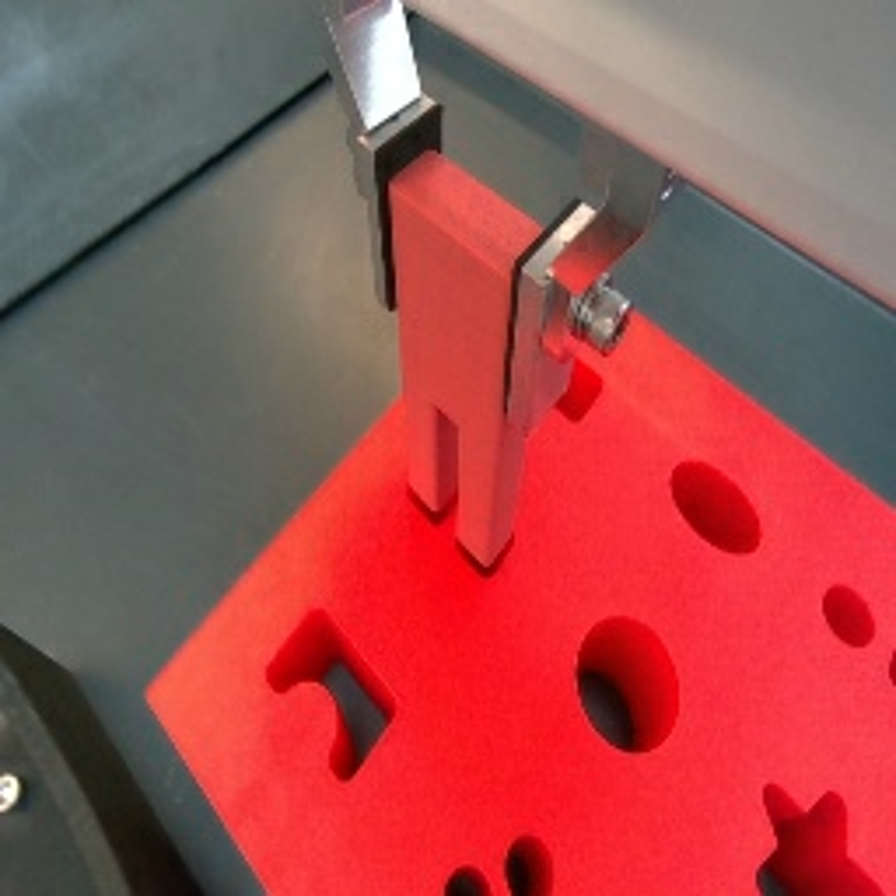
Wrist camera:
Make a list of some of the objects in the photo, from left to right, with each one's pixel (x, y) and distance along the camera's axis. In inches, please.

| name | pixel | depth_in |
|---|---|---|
| black plastic part | [82, 824] | 6.3 |
| red shape sorting board | [677, 673] | 7.4 |

